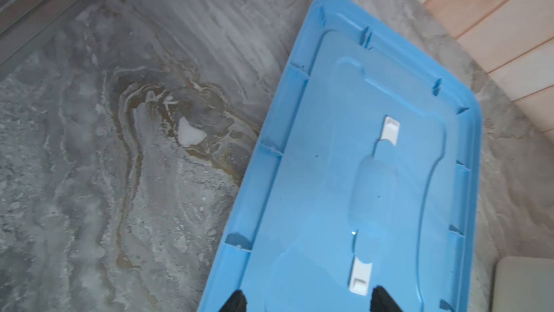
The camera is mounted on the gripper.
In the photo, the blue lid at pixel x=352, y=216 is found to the right of the gripper.
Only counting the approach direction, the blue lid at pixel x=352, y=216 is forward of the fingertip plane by 11 cm.
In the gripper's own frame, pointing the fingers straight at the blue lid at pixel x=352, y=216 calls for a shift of 4 cm to the right and 4 cm down.
